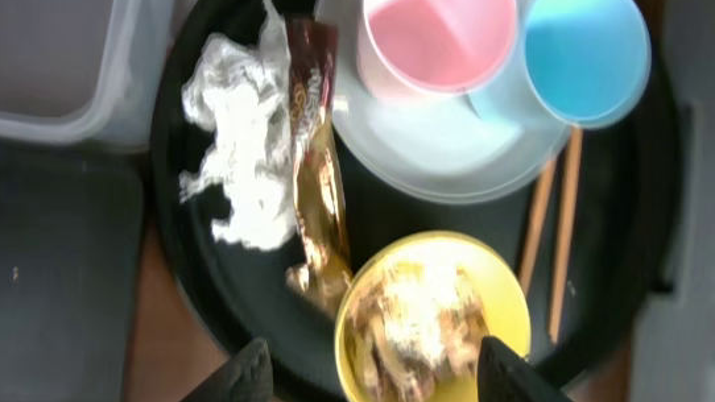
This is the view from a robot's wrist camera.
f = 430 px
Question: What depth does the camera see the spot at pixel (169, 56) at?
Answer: 9.7 inches

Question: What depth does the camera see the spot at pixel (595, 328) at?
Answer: 12.3 inches

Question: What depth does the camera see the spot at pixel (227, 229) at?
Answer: 10.0 inches

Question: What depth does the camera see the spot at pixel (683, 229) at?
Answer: 11.7 inches

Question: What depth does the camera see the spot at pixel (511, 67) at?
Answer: 8.7 inches

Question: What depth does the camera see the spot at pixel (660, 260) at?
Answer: 12.2 inches

